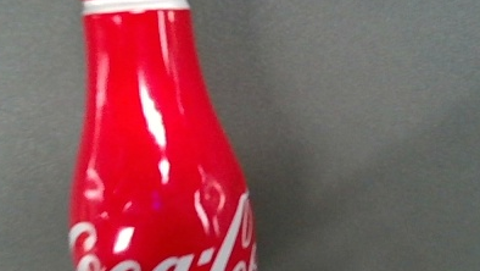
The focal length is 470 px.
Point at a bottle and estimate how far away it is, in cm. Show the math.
Pixel: (161, 236)
Edges: (74, 191), (244, 180)
Apparent size = sqrt((244 - 74)**2 + (191 - 180)**2) = 170 px
True size ~ 4.3 cm
Depth = focal length * true size / apparent size = 470 * 4.3 / 170 = 11.9 cm
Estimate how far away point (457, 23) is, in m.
0.142
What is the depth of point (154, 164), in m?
0.109
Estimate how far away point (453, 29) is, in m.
0.143
